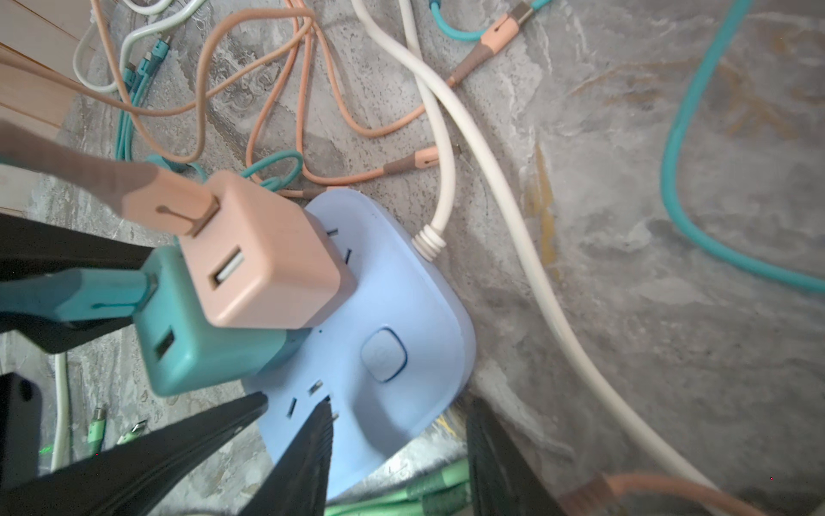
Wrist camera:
### If the teal plug near x=196, y=355 were moved halfway toward the button near x=382, y=351, would it then be left of the button near x=382, y=351 in the camera's view?
Yes

### Which half of the picture (right or left) would you mask so that the teal plug near x=196, y=355 stays visible?
Right

